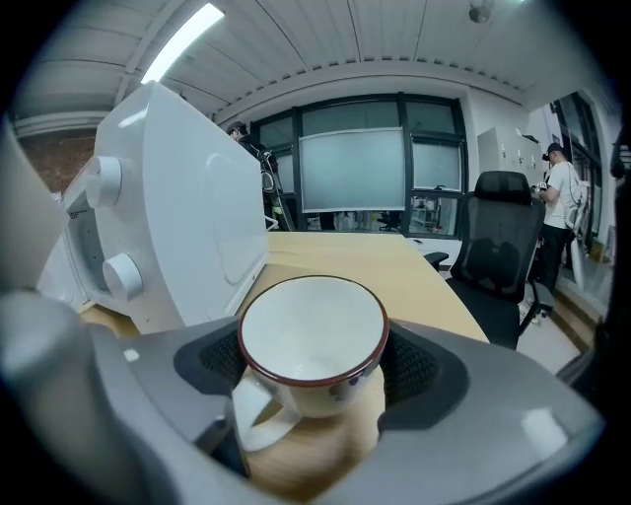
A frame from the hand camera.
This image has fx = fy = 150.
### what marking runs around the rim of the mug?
there's a thin reddish-brown band around the rim.

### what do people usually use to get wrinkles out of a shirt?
an iron

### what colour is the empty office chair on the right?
black

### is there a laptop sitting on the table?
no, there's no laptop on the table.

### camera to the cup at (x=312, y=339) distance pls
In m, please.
0.068 meters.

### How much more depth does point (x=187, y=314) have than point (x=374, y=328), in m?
0.030 meters.

